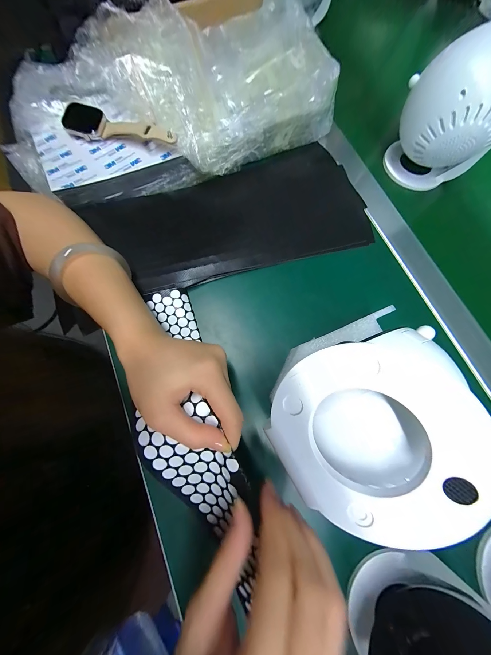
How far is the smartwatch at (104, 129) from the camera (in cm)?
23.8
